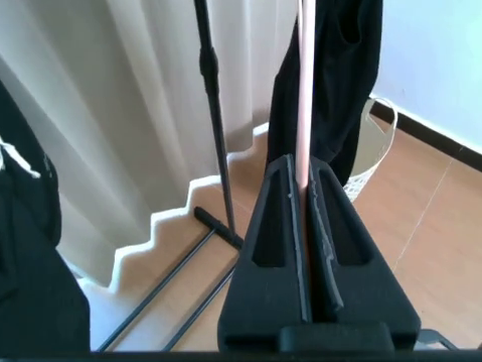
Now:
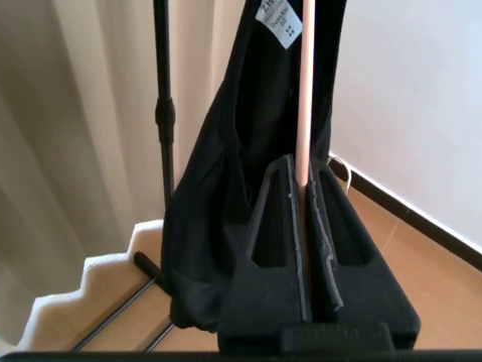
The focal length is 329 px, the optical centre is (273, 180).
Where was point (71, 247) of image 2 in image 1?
[139, 205]
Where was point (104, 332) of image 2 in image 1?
[177, 276]
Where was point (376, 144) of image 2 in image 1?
[423, 80]
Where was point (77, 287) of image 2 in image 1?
[148, 239]
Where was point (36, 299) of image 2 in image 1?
[116, 250]
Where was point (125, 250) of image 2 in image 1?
[184, 205]
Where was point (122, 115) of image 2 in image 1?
[167, 76]
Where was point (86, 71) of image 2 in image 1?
[131, 34]
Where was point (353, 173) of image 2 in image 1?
[400, 115]
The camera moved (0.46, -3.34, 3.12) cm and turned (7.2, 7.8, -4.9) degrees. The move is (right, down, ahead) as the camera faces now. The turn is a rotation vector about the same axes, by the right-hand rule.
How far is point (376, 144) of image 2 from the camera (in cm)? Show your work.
Same point in image 1: (423, 80)
Lens distortion: small
With the camera's turn undone = (423, 80) rotated by (-7.2, -7.8, 4.9) degrees = (374, 138)
Disparity in y = 138 - 144 = -6 px, too small to triangulate
Depth by eye ≈ 146.0 cm
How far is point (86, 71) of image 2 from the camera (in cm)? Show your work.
Same point in image 1: (131, 34)
Lens distortion: small
With the camera's turn undone = (131, 34) rotated by (-7.2, -7.8, 4.9) degrees = (95, 60)
Disparity in y = 60 - 71 = -11 px
Pixels from centre = 60 - 180 = -120 px
Depth = (focal length * move down - pixels from centre * move ahead) / disparity = (329 * (-3.34) - (-120) * 3.12) / (-11) = (-1098.86 - (-374.4)) / (-11) = -724.46 / (-11) = 65.9 cm
